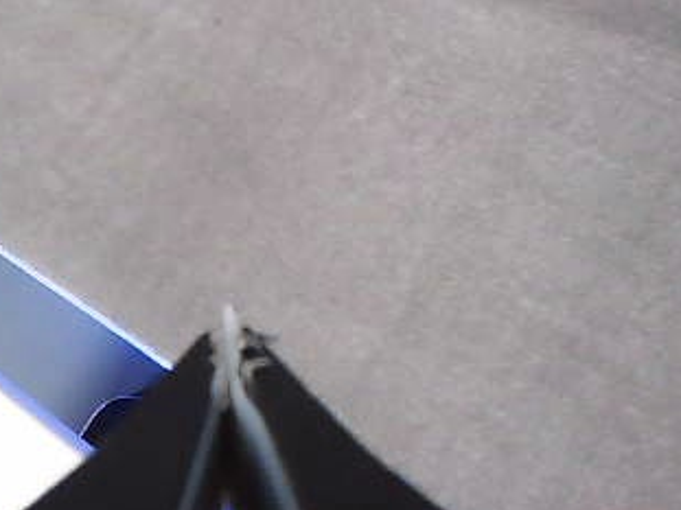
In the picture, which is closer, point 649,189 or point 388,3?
point 649,189

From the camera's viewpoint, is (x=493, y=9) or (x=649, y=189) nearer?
(x=649, y=189)

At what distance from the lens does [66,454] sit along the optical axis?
14.13 inches

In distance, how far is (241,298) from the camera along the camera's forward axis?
1.150 feet

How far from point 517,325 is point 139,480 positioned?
0.248m

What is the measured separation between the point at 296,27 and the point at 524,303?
5.20 inches

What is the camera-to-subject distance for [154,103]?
37.5 centimetres

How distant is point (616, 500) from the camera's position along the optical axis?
1.020 ft

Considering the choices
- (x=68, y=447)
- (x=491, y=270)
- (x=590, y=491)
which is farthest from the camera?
(x=68, y=447)

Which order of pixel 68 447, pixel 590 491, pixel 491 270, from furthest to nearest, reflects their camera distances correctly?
pixel 68 447
pixel 491 270
pixel 590 491

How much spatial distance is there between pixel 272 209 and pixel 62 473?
0.123m

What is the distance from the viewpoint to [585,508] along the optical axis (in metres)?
0.312

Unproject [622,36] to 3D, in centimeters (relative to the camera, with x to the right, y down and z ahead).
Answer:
(9.4, -7.4, 34.0)

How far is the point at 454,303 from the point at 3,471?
17.4cm

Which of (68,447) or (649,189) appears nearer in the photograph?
(649,189)

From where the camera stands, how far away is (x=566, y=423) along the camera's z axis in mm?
318

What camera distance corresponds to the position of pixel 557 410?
0.320 meters

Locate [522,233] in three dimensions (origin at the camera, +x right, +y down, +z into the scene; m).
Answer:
(0.059, -0.008, 0.334)

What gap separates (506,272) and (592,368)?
39 millimetres

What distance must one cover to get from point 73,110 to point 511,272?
0.181 metres

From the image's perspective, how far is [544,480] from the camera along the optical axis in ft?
1.037

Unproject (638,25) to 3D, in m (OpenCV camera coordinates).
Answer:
(0.099, -0.078, 0.339)

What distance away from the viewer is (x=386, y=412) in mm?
331
